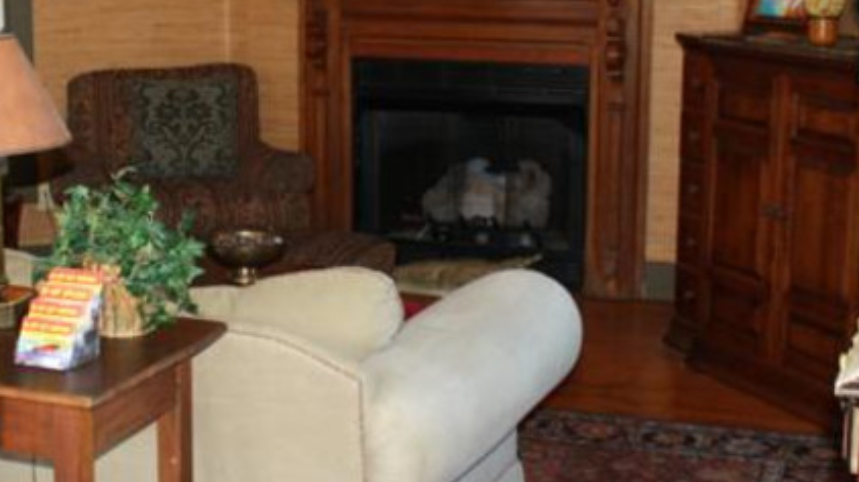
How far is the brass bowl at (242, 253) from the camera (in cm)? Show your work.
Endpoints: (209, 247), (285, 247)
Actual size ≈ 22.9 cm
Apparent size = 285 - 209 = 76 px
Focal length ≈ 1810 px
Distance = focal length × actual size / apparent size = 1810 × 22.9 / 76 = 545.4 cm
